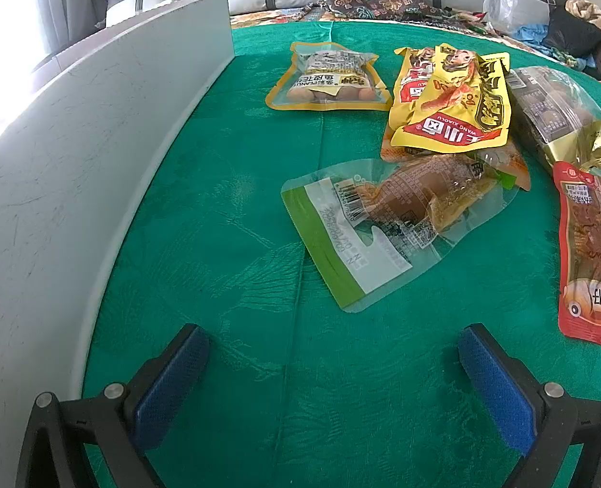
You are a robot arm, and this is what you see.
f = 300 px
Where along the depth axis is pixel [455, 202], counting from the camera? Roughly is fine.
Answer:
about 13cm
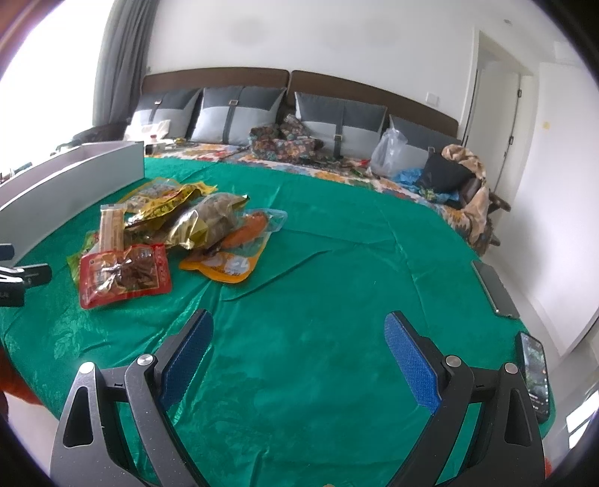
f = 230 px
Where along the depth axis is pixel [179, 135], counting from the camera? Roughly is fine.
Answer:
about 127cm
